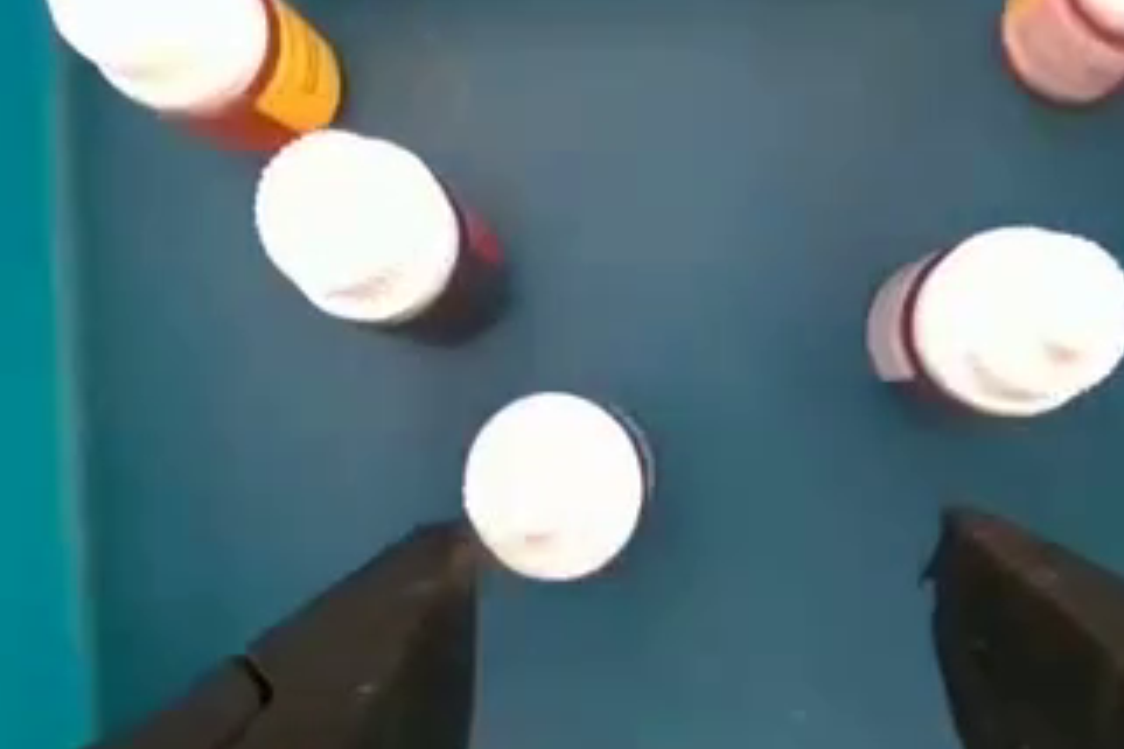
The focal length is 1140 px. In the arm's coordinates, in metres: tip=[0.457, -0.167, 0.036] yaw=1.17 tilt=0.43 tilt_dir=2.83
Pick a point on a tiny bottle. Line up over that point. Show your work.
Tiny bottle: at (390, 257)
Spot straight below the gripper: (681, 510)
Error right in the picture ≈ -0.030 m
Error up in the picture ≈ 0.028 m
Picture right, in the arm's axes = (cos(yaw), sin(yaw)) = (cos(1.17), sin(1.17)) = (0.390, 0.921)
Picture up, in the arm's axes = (-sin(yaw), cos(yaw)) = (-0.921, 0.390)
Move = error right · picture right + error up · picture up = -0.030 · (0.390, 0.921) + 0.028 · (-0.921, 0.390) = (-0.037, -0.017) m
New position = tip + move = (0.457, -0.167) + (-0.037, -0.017) = (0.420, -0.184) m
Length of the move = √((-0.037)² + (-0.017)²) = 0.041 m
Already lined up (within 0.02 m)? 0.041 ≥ 0.02, so no
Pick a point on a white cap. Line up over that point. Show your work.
White cap: at (554, 467)
Spot straight below the gripper: (681, 510)
Error right in the picture ≈ -0.014 m
Error up in the picture ≈ 0.007 m
Picture right, in the arm's axes = (cos(yaw), sin(yaw)) = (cos(1.17), sin(1.17)) = (0.390, 0.921)
Picture up, in the arm's axes = (-sin(yaw), cos(yaw)) = (-0.921, 0.390)
Move = error right · picture right + error up · picture up = -0.014 · (0.390, 0.921) + 0.007 · (-0.921, 0.390) = (-0.012, -0.010) m
New position = tip + move = (0.457, -0.167) + (-0.012, -0.010) = (0.445, -0.177) m
Length of the move = √((-0.012)² + (-0.010)²) = 0.016 m
Already lined up (within 0.02 m)? 0.016 < 0.02, so yes
